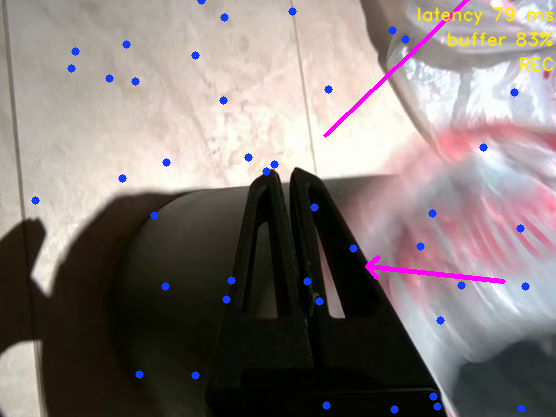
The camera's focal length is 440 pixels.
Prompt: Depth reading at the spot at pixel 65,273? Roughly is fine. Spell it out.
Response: thirty-six centimetres

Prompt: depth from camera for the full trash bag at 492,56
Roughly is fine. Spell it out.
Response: fifty-five centimetres

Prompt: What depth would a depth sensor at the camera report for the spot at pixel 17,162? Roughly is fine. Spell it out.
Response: thirty-five centimetres

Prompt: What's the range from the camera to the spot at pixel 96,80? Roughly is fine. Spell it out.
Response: thirty-nine centimetres

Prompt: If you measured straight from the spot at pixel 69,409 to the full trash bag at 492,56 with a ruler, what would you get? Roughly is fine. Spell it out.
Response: fifty-eight centimetres

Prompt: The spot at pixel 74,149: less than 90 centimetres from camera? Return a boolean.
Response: true

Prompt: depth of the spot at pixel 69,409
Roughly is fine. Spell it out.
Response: thirty-five centimetres

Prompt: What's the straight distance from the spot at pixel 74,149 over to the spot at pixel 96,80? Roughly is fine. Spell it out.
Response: seven centimetres

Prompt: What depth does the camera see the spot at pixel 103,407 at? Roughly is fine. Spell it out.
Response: thirty-six centimetres

